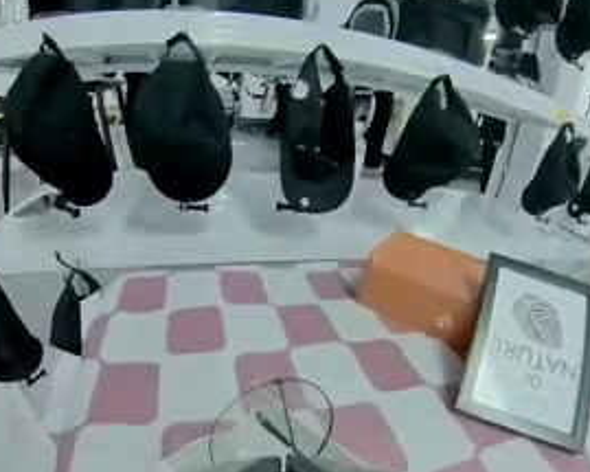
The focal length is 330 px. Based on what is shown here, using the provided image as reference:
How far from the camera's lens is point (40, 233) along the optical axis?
0.547 metres

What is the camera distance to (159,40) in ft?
1.483

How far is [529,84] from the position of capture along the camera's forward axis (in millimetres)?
1216

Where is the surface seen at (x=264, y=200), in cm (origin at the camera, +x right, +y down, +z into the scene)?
(-7.8, -9.0, 84.5)

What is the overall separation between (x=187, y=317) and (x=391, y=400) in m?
0.259

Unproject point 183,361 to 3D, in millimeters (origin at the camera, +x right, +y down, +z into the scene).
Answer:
(-119, 130, 321)

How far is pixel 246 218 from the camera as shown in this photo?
71.8cm

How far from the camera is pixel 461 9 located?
27.61 inches

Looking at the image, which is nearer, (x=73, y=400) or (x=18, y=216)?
(x=73, y=400)

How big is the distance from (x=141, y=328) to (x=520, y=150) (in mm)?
1761

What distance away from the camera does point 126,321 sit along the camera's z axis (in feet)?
1.204

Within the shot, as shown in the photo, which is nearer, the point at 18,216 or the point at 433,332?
the point at 433,332

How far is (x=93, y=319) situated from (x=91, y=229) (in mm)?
293

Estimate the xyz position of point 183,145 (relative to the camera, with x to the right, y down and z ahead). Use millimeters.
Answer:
(-146, -122, 428)

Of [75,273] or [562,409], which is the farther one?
[75,273]

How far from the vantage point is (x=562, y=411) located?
0.843 feet

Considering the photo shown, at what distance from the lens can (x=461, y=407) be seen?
0.284m

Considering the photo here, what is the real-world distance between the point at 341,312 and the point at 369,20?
2.363 ft

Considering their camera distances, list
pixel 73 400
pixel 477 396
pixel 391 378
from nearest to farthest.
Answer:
pixel 73 400 < pixel 477 396 < pixel 391 378

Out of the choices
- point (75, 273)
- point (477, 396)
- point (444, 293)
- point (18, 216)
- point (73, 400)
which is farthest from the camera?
point (18, 216)

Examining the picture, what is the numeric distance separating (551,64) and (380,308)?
4.892ft

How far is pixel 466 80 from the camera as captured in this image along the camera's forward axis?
623 millimetres

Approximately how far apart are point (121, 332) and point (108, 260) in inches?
10.14
